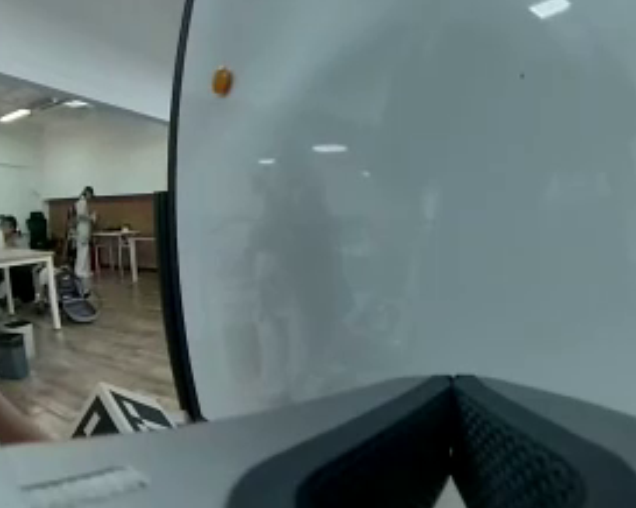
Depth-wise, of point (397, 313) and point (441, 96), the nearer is point (441, 96).
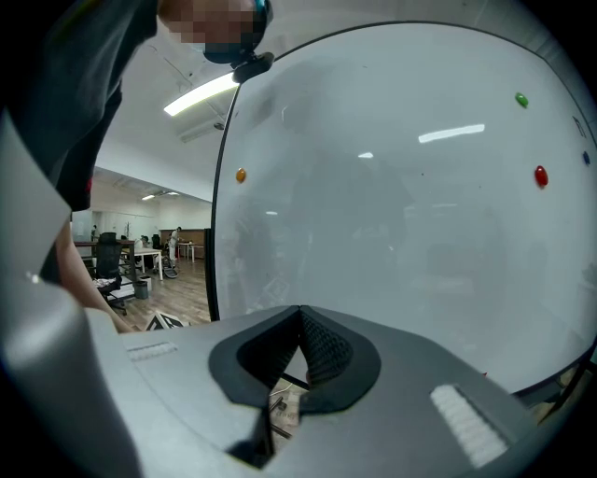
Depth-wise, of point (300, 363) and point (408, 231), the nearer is point (408, 231).
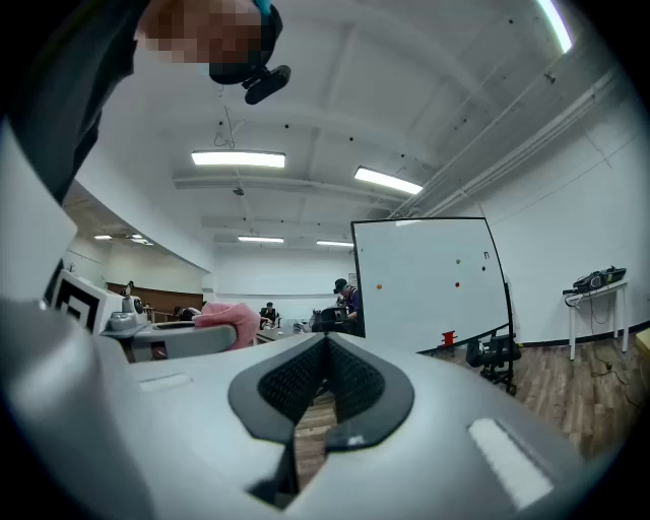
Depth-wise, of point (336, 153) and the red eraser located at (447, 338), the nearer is the red eraser located at (447, 338).
